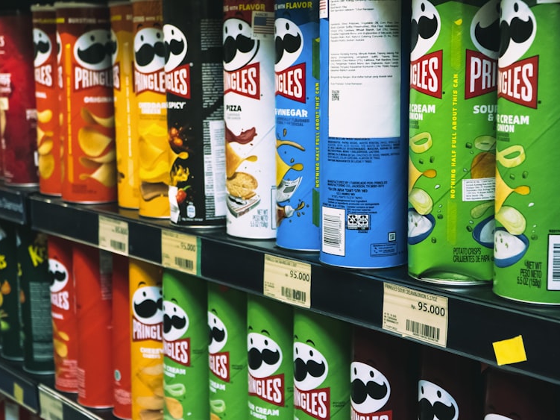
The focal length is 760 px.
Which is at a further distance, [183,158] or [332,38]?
[183,158]

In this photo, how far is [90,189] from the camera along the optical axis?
1538mm

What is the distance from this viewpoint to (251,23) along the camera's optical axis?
112cm

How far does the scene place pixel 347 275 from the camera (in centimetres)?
96

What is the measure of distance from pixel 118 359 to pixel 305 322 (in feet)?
1.92

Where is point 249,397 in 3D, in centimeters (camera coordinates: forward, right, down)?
(118, -5, 29)

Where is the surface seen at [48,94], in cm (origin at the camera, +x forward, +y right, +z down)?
(162, -50, -25)

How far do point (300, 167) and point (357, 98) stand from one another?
18 cm

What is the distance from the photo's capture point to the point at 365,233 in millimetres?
934

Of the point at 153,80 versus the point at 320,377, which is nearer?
the point at 320,377

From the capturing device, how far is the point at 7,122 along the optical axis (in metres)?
1.75

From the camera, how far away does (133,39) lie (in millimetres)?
1386

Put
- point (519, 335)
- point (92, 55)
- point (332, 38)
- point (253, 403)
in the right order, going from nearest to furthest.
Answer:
point (519, 335) < point (332, 38) < point (253, 403) < point (92, 55)

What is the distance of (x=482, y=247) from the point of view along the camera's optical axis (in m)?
0.88

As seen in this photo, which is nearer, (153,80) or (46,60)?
(153,80)

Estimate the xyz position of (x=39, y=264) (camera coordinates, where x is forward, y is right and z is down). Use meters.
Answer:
(1.73, -0.55, 0.13)

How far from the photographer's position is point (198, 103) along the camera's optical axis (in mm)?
1222

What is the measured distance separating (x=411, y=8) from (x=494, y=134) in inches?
7.1

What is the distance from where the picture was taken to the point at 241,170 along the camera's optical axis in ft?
3.79

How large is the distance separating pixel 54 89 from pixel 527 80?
112 cm

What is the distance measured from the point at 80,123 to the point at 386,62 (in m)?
0.81

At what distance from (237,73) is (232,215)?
0.22 m

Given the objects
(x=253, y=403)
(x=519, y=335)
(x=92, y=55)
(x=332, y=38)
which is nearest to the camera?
(x=519, y=335)
